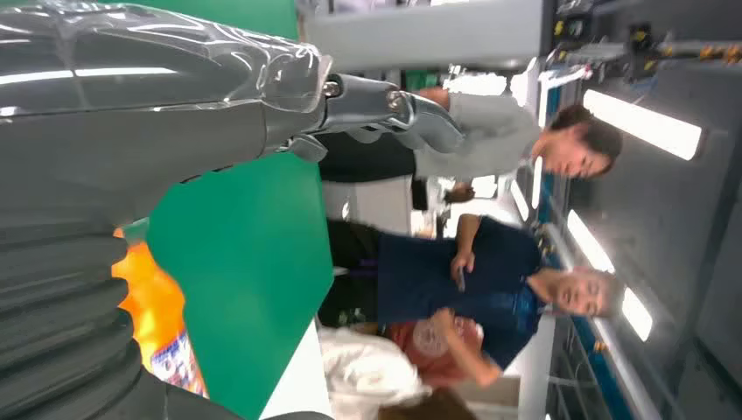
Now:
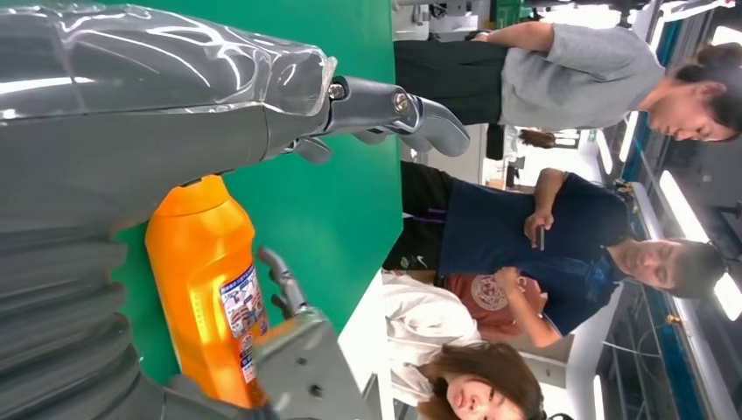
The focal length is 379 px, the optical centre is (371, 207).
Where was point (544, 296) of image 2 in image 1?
[481, 334]
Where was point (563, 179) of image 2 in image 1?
[479, 221]
